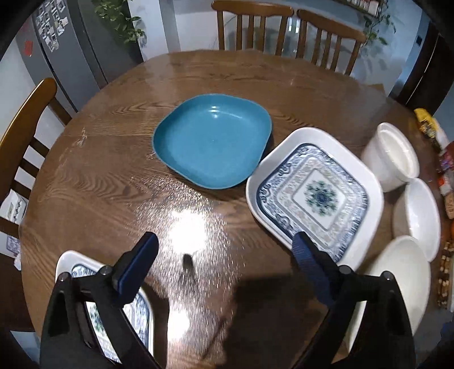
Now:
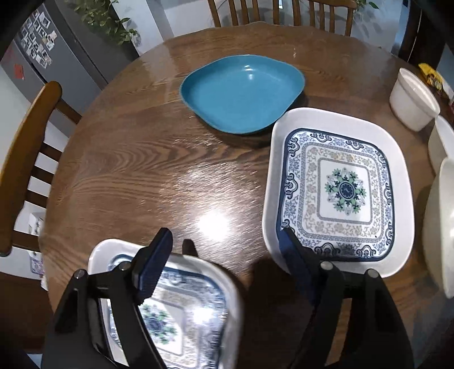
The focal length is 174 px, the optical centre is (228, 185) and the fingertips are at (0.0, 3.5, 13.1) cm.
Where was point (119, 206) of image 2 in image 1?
[83, 223]
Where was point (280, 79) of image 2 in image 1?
[253, 125]
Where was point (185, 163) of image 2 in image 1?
[135, 202]
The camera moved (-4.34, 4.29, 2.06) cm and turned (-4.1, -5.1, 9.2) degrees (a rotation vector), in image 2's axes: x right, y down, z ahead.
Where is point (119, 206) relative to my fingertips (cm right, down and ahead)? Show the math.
Match in image 1: (83, 223)
Lens distortion: too large to triangulate
Depth ~ 16.1 cm
Right of the camera ~ -11.7 cm
Down from the camera ~ 2.2 cm
Offset = (right, down, depth) - fingertips = (-11.7, 2.2, 16.1) - (0.0, 3.5, 13.1) = (-11.7, -1.3, 3.0) cm
Between the fingers? no
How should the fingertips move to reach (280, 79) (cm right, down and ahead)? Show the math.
Match in image 1: (253, 125)
Lens distortion: too large to triangulate
Depth ~ 18.3 cm
Right of the camera ~ 6.6 cm
Down from the camera ~ -13.4 cm
Offset = (right, down, depth) - fingertips = (6.6, -13.4, 18.3) - (0.0, 3.5, 13.1) = (6.6, -16.9, 5.2) cm
Between the fingers? no
